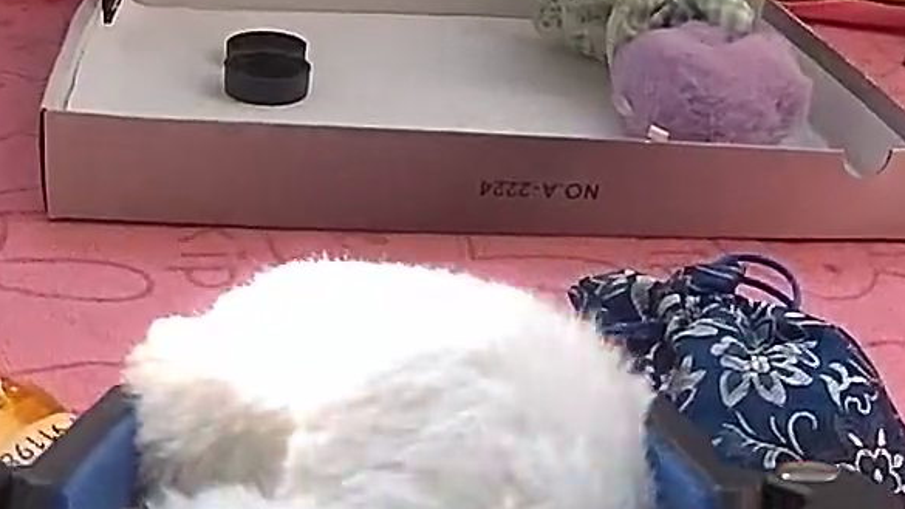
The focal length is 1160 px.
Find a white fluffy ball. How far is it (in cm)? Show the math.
Pixel: (393, 488)
Endpoints: (144, 491), (653, 504)
Apparent size = √((653 − 144)² + (504 − 491)²) = 509 px
True size ≈ 5.6 cm
Distance from the camera = focal length × true size ÷ apparent size = 1160 × 5.6 ÷ 509 = 12.8 cm
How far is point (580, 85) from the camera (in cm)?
48.5
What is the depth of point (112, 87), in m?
0.439
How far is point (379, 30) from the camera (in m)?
0.535
